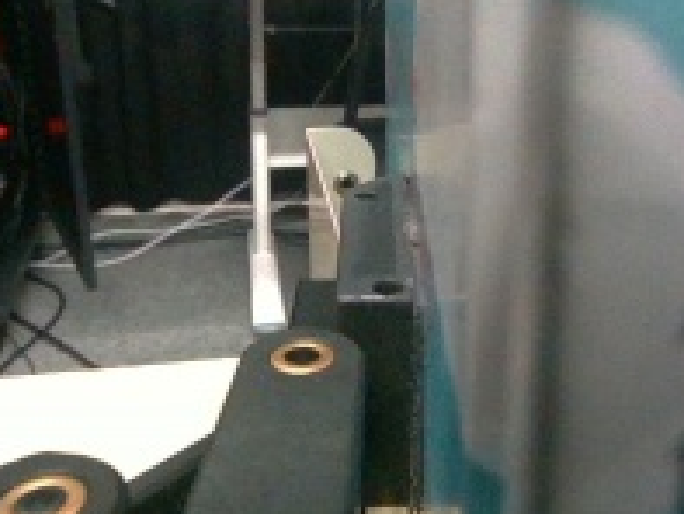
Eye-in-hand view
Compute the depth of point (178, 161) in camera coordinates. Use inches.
Maybe 80.0 inches.
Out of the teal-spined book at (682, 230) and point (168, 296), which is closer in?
The teal-spined book at (682, 230), it seems.
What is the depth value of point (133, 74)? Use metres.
Approximately 1.921 metres.
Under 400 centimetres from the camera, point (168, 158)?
Yes
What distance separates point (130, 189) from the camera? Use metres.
Point (130, 189) sits about 2.051 metres away.
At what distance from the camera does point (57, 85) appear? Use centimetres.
I'd estimate 142.9 centimetres.
